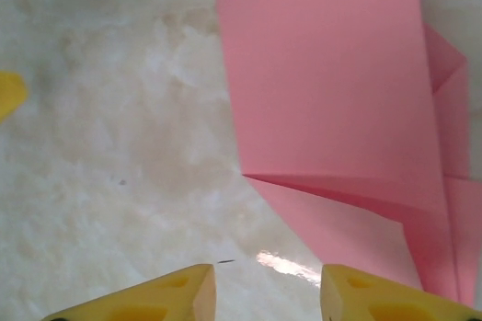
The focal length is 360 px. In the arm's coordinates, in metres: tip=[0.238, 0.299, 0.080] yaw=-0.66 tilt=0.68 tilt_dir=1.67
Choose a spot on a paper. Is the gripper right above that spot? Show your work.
Paper: at (331, 76)
Spot straight below the gripper: (347, 230)
Gap right in the image ≈ -0.005 m
Gap up in the image ≈ 0.066 m
Image right, in the arm's axes = (cos(yaw), sin(yaw)) = (cos(-0.66), sin(-0.66)) = (0.790, -0.613)
Image up, in the arm's axes = (-sin(yaw), cos(yaw)) = (0.613, 0.790)
Move = gap right × image right + gap up × image up = -0.005 × (0.790, -0.613) + 0.066 × (0.613, 0.790) = (0.037, 0.055) m
Target = tip + move = (0.238, 0.299) + (0.037, 0.055) = (0.275, 0.354) m
Length of the move = √(0.037² + 0.055²) = 0.066 m
Lined up (within 0.02 m)? 0.066 ≥ 0.02, so no
